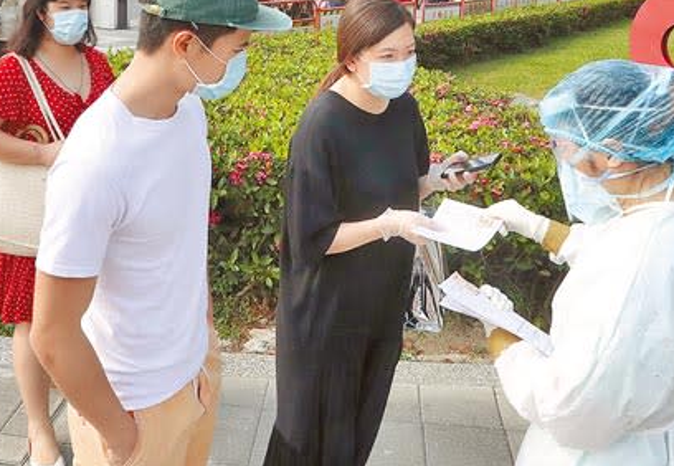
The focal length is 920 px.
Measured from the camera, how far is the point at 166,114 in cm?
187

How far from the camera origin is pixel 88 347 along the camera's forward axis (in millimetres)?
1753

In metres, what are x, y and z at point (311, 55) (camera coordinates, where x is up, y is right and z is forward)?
(1.56, -0.22, 8.01)

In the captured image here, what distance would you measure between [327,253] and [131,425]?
745 millimetres

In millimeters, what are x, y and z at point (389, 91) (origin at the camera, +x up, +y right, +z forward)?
(390, 144, 2509)

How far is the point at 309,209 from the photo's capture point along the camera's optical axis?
7.88 feet

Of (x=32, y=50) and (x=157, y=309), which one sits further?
(x=32, y=50)

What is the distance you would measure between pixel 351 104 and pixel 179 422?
95cm

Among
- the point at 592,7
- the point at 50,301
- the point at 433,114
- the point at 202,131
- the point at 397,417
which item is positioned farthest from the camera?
the point at 592,7

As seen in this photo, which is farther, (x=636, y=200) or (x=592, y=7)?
(x=592, y=7)

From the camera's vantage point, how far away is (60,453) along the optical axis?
3386 millimetres

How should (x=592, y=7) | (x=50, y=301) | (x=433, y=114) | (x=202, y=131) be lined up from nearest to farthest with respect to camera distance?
(x=50, y=301)
(x=202, y=131)
(x=433, y=114)
(x=592, y=7)

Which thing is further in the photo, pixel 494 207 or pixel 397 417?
pixel 397 417

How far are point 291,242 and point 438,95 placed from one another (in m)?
3.97

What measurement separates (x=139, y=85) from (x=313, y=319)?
0.95 m

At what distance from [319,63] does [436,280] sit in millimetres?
4963

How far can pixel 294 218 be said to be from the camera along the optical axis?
7.99 ft

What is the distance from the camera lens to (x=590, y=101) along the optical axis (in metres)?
1.82

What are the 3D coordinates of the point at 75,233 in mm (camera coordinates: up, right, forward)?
(0, -465, 1662)

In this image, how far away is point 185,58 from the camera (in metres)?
1.86

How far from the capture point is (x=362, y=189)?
8.12 feet

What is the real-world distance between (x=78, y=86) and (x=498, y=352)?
192 centimetres

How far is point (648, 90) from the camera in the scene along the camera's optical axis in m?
1.80
